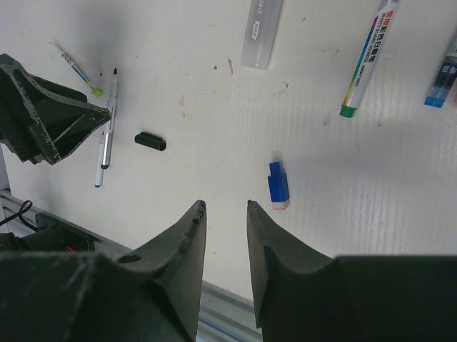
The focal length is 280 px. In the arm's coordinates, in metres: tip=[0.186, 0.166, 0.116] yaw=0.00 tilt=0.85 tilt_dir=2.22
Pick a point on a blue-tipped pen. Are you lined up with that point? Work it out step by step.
Blue-tipped pen: at (442, 74)
Going straight down, the gripper lands at: (296, 171)
Error right in the picture ~ 0.086 m
Error up in the picture ~ 0.072 m
Picture right, in the arm's axes = (cos(yaw), sin(yaw)) = (cos(0.00), sin(0.00)) = (1.000, 0.000)
Picture up, in the arm's axes = (-sin(yaw), cos(yaw)) = (0.000, 1.000)
Move = error right * picture right + error up * picture up = 0.086 * (1.000, 0.000) + 0.072 * (0.000, 1.000) = (0.086, 0.072) m
Target = tip + move = (0.186, 0.166) + (0.086, 0.072) = (0.272, 0.238) m
Distance to move = sqrt(0.086**2 + 0.072**2) = 0.112 m
Lined up (within 0.02 m)? 0.112 >= 0.02, so no
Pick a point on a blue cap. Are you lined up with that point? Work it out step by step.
Blue cap: at (278, 184)
Going straight down, the gripper lands at: (296, 171)
Error right in the picture ~ -0.012 m
Error up in the picture ~ -0.011 m
Picture right, in the arm's axes = (cos(yaw), sin(yaw)) = (cos(0.00), sin(0.00)) = (1.000, 0.000)
Picture up, in the arm's axes = (-sin(yaw), cos(yaw)) = (0.000, 1.000)
Move = error right * picture right + error up * picture up = -0.012 * (1.000, 0.000) + (-0.011) * (0.000, 1.000) = (-0.012, -0.011) m
Target = tip + move = (0.186, 0.166) + (-0.012, -0.011) = (0.174, 0.155) m
Distance to move = sqrt((-0.012)**2 + (-0.011)**2) = 0.016 m
Lined up (within 0.02 m)? 0.016 < 0.02, so yes
